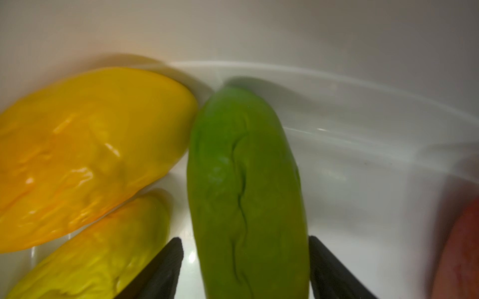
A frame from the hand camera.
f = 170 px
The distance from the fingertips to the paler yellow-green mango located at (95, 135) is 86 millimeters.
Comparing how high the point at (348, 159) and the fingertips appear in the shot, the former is higher.
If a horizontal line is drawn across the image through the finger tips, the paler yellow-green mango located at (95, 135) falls above it.
